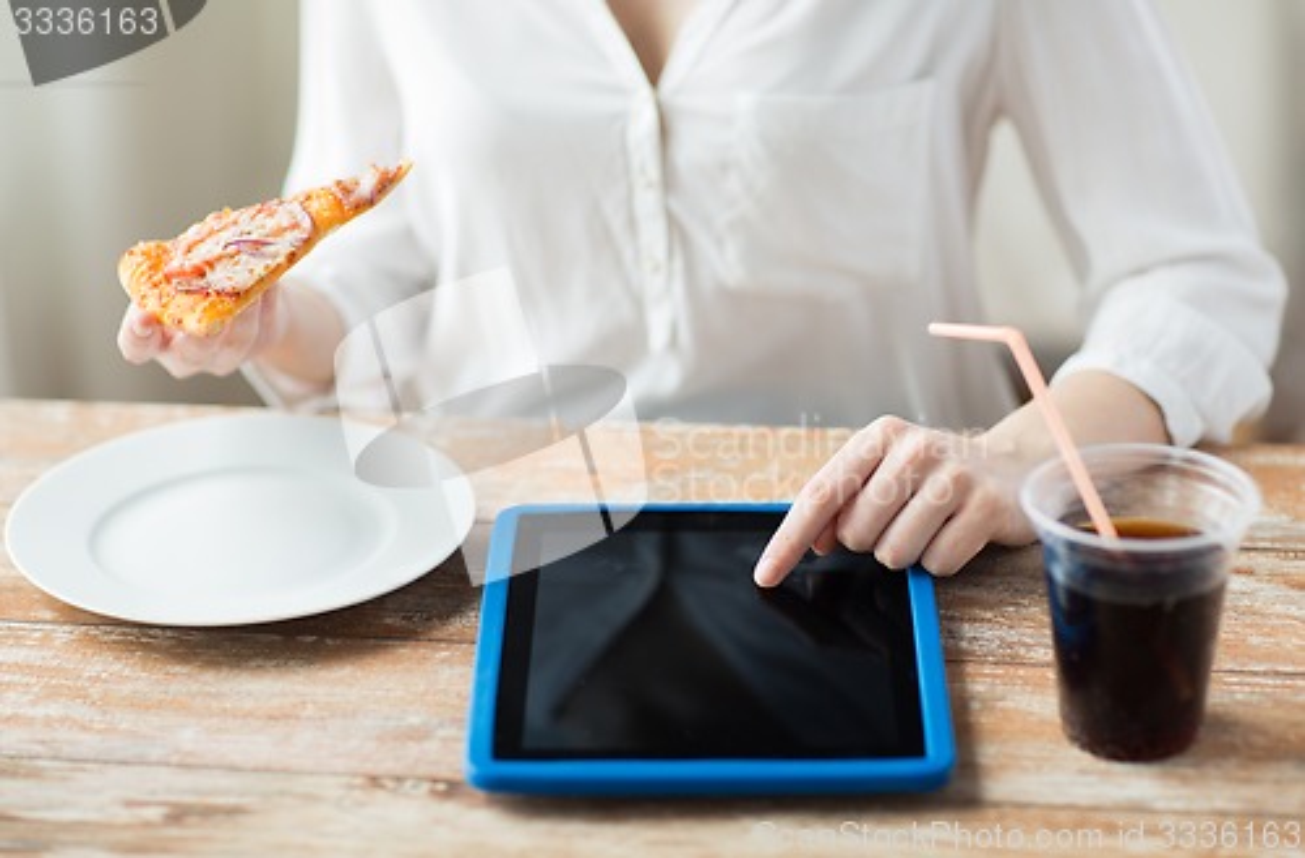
The drinking straw at (1045, 410) has a width of 0.5 cm.
The length of the pizza slice at (244, 251) is about 15.1 cm.
Measured from the camera, the farther of the pizza slice at (244, 251) and the clear plastic cup at (1139, 590) is the pizza slice.
